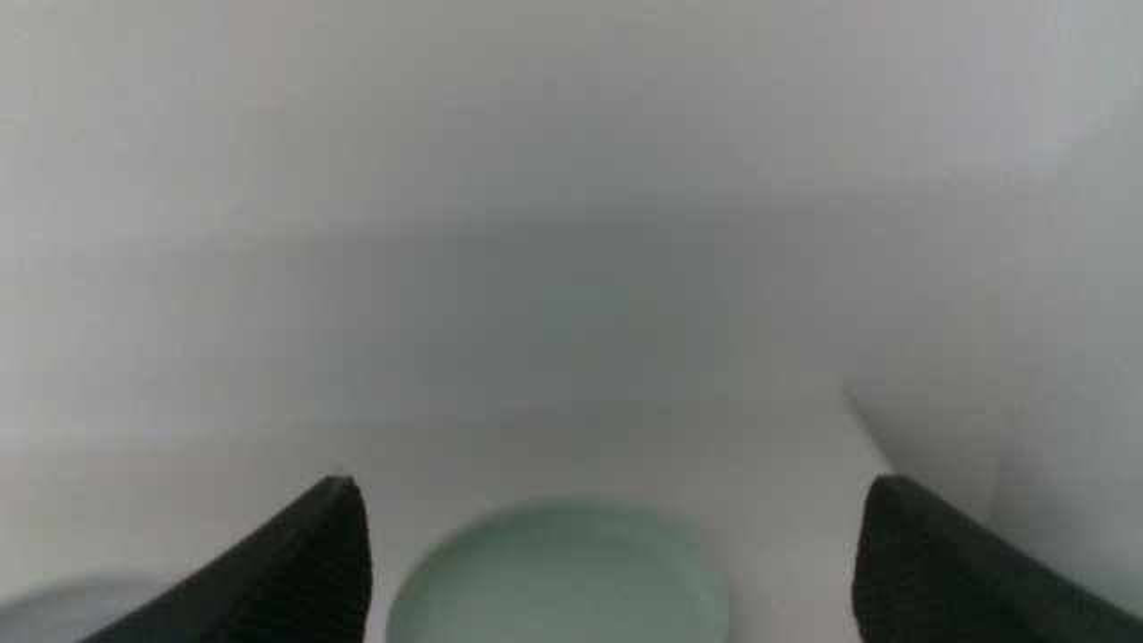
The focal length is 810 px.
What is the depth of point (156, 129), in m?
0.59
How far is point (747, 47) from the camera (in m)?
0.57
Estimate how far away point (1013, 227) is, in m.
0.62
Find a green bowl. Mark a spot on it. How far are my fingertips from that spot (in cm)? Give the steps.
Where the fingertips would meet: pixel (609, 543), depth: about 11.9 cm
Green bowl: pixel (558, 572), depth: about 50.7 cm
Forward = object depth - fingertip depth = 50.7 - 11.9 = 38.8 cm
Right of the fingertips: about -0.8 cm
Down from the fingertips: about 12.3 cm
Total distance = sqrt(forward^2 + right^2 + down^2) = sqrt(38.8^2 + (-0.8)^2 + 12.3^2) = 40.7 cm
